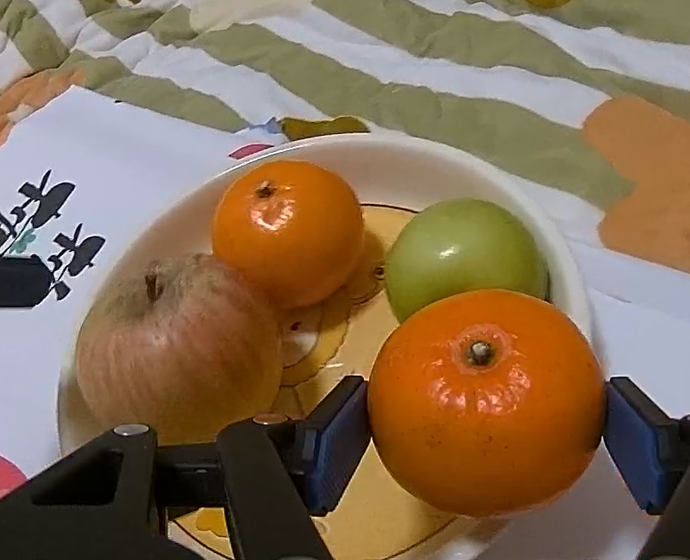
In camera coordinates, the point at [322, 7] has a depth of 77 cm.
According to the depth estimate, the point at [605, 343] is 22 cm from the camera.
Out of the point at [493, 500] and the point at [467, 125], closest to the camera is the point at [493, 500].
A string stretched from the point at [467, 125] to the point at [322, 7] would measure 31 cm.
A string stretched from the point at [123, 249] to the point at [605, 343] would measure 20 cm.
